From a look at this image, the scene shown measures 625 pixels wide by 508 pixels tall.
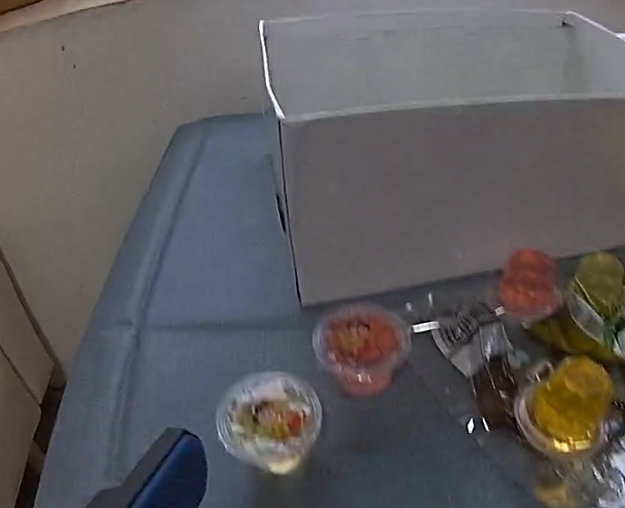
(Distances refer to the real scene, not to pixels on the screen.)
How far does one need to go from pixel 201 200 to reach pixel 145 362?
16.2 cm

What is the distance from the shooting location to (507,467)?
0.22 meters

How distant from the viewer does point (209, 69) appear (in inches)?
22.80

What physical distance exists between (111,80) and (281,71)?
0.910 feet

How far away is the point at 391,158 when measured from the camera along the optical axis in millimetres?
260

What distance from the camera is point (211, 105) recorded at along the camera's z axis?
1.988 ft

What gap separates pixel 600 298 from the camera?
0.25m

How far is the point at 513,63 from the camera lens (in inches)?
17.32

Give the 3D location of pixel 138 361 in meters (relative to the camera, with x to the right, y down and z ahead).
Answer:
(-0.103, 0.060, 0.292)

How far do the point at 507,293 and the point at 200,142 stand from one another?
335 millimetres

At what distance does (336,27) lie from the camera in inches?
16.03

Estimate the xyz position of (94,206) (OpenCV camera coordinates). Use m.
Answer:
(-0.307, -0.067, 0.693)

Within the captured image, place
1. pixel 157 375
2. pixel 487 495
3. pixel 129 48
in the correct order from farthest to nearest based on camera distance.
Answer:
1. pixel 129 48
2. pixel 157 375
3. pixel 487 495

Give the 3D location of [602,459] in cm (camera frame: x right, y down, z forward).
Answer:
(13.3, 9.8, 20.8)

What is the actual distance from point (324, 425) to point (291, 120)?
0.15 meters

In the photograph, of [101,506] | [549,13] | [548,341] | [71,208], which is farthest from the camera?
[71,208]

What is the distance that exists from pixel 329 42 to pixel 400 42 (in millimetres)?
61

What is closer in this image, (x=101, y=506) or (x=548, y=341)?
(x=101, y=506)

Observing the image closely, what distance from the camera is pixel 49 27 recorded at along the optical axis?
542mm

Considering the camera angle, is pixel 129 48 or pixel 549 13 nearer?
pixel 549 13

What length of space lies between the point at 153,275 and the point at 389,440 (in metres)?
0.20

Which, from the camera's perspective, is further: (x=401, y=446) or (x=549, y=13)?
(x=549, y=13)

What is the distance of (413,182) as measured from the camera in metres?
0.27
